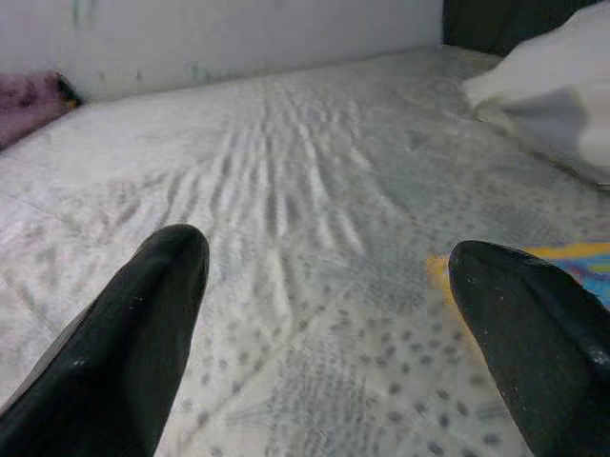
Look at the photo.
Estimate how far from the lens point (575, 243) is. Answer: around 34.8 centimetres
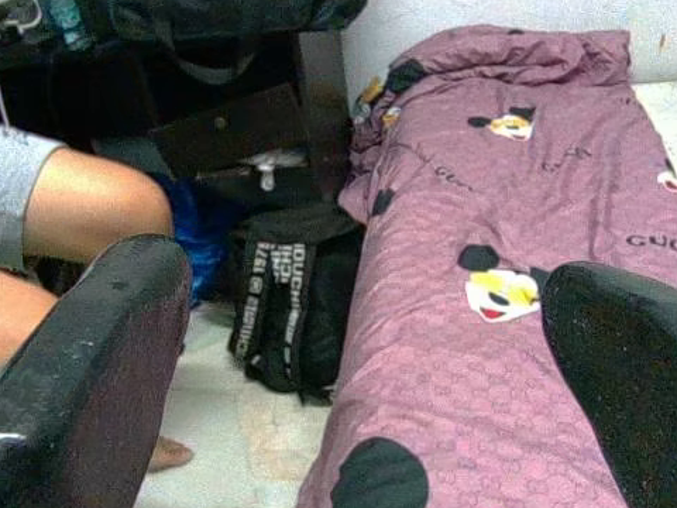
Estimate how far from the lens the cabinet @ (220, 129) is. Answer: around 101.7 centimetres
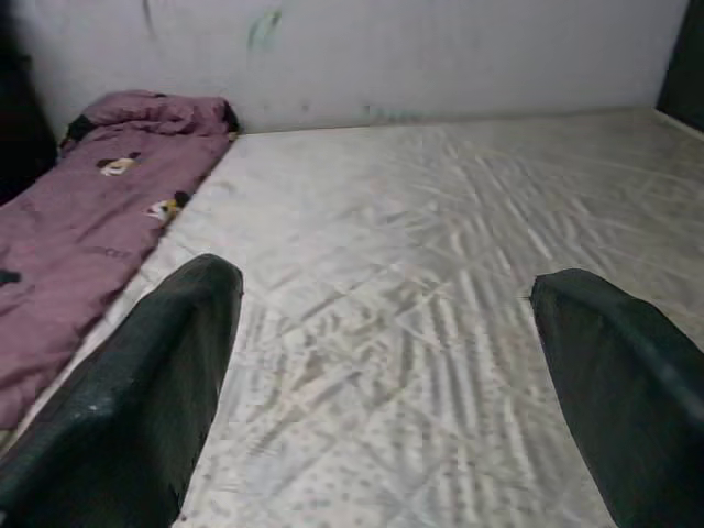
Estimate how far from the lens point (440, 147) is. Answer: around 116.7 centimetres
